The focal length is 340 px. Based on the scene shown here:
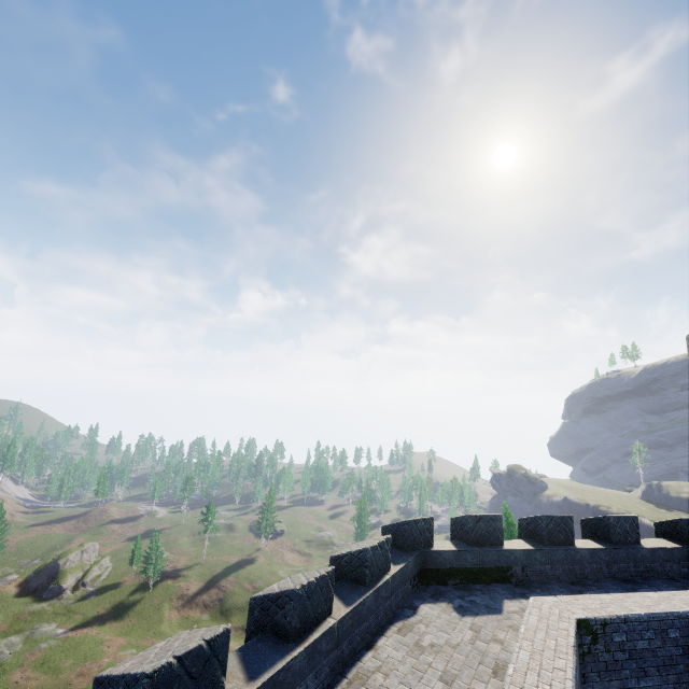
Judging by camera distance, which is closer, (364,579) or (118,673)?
(118,673)

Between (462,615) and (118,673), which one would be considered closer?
(118,673)

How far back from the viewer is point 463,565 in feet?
38.0

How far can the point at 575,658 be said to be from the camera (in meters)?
6.62

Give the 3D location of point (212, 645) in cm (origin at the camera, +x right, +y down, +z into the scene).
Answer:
(-194, 443, 507)

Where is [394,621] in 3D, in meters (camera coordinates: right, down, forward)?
(1.33, 7.35, 9.13)

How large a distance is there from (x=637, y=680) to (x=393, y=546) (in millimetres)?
6358

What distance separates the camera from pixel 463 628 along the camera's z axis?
903cm

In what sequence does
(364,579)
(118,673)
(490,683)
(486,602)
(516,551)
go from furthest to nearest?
(516,551), (486,602), (364,579), (490,683), (118,673)

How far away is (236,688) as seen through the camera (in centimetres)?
532

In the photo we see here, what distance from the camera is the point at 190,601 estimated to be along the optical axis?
205 feet

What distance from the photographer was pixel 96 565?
2591 inches

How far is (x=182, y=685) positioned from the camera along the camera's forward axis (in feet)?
15.3

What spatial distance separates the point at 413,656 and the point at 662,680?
592 cm

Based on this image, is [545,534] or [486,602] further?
[545,534]

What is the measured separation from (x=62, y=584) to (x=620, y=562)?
81.0 metres

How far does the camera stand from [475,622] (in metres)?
9.34

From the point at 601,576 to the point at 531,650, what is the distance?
8.54 m

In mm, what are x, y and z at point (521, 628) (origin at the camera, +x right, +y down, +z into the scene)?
(3809, 6102, 7410)

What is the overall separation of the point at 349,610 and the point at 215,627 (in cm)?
338

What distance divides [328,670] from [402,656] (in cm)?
195

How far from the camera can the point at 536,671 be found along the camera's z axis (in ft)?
20.1

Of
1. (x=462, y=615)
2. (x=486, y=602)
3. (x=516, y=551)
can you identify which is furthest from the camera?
(x=516, y=551)
